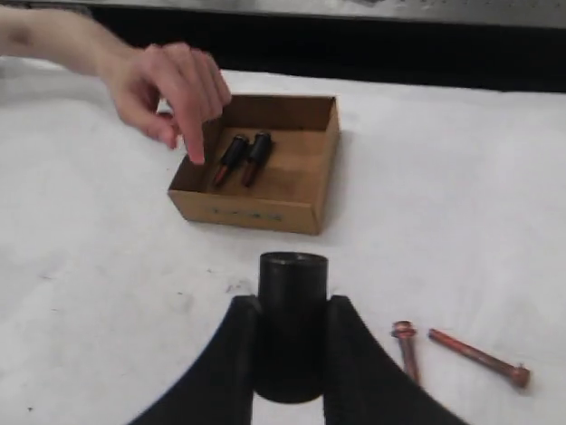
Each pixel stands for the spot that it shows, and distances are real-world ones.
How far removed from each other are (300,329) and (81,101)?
623 mm

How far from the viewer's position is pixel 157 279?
441 millimetres

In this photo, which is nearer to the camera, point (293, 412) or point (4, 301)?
point (293, 412)

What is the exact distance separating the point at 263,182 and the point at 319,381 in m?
0.385

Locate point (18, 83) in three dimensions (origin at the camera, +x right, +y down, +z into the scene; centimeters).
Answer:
(-41.0, -20.0, 68.0)

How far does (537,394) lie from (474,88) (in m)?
0.342

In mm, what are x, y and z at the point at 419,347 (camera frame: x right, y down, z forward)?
(110, 108, 359)

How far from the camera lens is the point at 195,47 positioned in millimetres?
663

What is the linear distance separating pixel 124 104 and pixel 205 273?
0.576ft

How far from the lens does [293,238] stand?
1.437 feet

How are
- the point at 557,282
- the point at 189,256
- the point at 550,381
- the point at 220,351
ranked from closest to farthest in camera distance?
1. the point at 220,351
2. the point at 550,381
3. the point at 557,282
4. the point at 189,256

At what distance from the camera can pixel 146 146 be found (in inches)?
21.68

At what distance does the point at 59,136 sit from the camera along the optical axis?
59.3 cm

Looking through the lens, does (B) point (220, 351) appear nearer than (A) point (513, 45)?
Yes

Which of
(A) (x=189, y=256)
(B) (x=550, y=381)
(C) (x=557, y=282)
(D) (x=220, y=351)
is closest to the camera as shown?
(D) (x=220, y=351)

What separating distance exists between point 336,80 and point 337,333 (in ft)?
1.665

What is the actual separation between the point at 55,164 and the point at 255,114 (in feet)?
0.878

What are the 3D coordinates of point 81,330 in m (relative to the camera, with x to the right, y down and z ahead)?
(-0.190, 0.111, 0.425)

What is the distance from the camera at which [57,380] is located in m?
0.402

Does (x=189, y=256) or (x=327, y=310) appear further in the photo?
(x=189, y=256)

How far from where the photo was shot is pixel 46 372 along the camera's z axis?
1.340ft

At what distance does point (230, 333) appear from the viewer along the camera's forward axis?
0.288 feet

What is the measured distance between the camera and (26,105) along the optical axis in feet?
2.116
